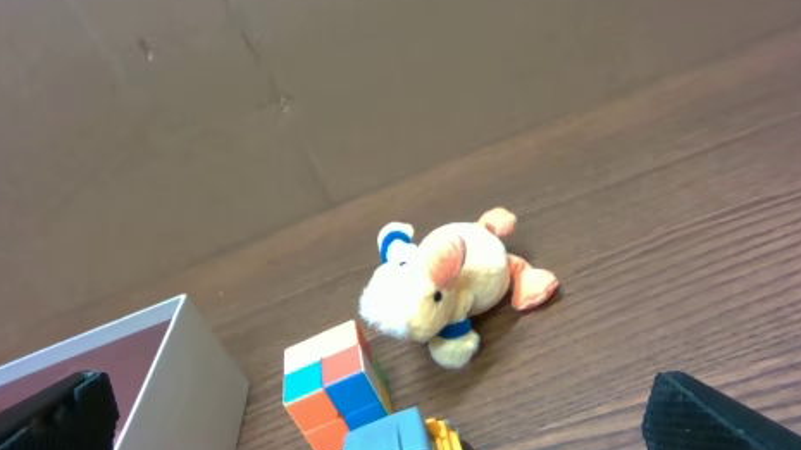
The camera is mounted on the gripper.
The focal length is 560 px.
(1) which way to nudge the arm for the pale plush toy at <440, 281>, left or right
Solution: right
(2) From the fingertips, how far forward (along the gripper axis) is the pale plush toy at <440, 281>?
Solution: approx. 19.8 centimetres
